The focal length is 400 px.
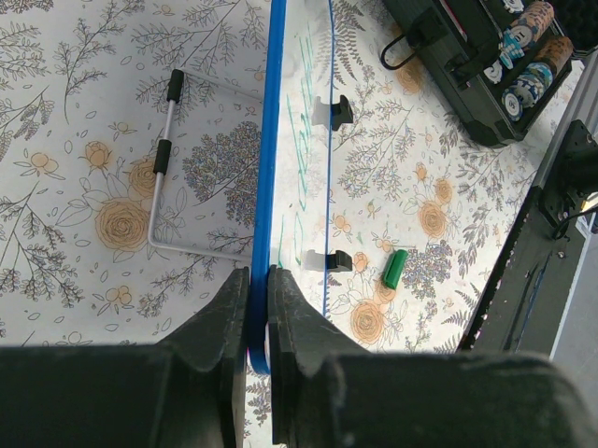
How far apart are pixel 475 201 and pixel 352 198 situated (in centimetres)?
18.9

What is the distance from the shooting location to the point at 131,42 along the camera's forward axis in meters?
0.315

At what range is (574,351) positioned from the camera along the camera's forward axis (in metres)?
0.550

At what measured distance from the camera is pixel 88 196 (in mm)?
279

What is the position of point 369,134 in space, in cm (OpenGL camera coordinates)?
(7.4, 9.4, -43.2)

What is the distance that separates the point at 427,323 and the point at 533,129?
1.175 feet

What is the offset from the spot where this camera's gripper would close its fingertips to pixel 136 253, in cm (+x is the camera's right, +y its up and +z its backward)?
(-10.7, -0.2, -14.1)

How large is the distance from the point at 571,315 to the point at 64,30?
66.4 cm

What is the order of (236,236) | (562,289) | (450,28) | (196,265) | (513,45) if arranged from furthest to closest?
(562,289), (513,45), (450,28), (236,236), (196,265)

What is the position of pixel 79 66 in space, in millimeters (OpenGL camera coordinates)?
(-166, 119, -291)

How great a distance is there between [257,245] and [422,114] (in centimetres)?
40.1

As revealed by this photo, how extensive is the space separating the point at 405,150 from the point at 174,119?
25.8 centimetres

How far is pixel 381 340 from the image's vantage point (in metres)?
0.394

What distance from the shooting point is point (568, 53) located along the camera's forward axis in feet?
1.810

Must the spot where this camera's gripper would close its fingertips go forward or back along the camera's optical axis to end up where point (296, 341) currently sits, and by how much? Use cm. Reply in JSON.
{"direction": "back", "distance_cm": 6.7}

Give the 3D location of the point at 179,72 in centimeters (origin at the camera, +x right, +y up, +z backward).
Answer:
(-9.9, 12.6, -32.7)

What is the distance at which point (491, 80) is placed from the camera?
0.479m

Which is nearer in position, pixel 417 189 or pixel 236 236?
pixel 236 236

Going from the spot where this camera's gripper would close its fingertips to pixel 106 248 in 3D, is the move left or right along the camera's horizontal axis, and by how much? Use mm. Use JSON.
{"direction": "left", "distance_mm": 126}

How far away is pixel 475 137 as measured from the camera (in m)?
0.514

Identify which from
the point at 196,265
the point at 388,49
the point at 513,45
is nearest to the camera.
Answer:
the point at 196,265

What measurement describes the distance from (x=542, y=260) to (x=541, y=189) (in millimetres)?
101

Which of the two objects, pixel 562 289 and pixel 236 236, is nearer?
pixel 236 236

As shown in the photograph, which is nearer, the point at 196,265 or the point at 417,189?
the point at 196,265

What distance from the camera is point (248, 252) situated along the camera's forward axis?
0.336 m

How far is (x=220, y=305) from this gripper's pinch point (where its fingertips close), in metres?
0.047

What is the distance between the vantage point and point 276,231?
0.500ft
